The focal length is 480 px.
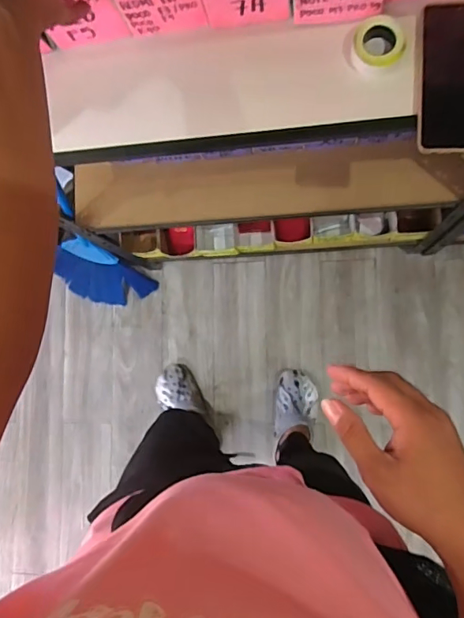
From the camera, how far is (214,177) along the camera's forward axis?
89.3 centimetres

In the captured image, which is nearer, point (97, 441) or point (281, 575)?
point (281, 575)

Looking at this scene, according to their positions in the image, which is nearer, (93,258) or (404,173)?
(404,173)

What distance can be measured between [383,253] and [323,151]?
50.9cm

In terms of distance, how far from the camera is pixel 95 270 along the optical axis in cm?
139.0

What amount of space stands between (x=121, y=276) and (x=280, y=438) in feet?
2.06

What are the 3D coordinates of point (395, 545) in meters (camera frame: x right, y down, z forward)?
(0.171, 0.248, 0.502)

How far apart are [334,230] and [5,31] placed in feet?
3.01

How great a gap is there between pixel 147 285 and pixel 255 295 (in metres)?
0.32

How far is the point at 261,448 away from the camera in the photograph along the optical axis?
4.224 ft

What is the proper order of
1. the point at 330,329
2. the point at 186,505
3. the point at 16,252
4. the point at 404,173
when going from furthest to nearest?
the point at 330,329 → the point at 404,173 → the point at 186,505 → the point at 16,252

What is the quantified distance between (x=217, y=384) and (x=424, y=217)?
0.68 m

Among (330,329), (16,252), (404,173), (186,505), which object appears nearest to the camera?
(16,252)

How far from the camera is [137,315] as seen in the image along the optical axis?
1410 mm

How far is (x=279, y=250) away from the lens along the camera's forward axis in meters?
1.17

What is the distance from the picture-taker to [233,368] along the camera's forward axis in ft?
4.41

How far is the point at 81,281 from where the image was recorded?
1412 millimetres

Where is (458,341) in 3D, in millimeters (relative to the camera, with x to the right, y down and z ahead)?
(583, 84, 1234)

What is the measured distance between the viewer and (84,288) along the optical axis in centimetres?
142.0

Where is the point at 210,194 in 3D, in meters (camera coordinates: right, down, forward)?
(-0.041, -0.217, 0.906)

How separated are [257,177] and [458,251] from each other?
636 mm

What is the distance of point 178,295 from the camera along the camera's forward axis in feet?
4.47

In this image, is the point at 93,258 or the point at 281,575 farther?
the point at 93,258
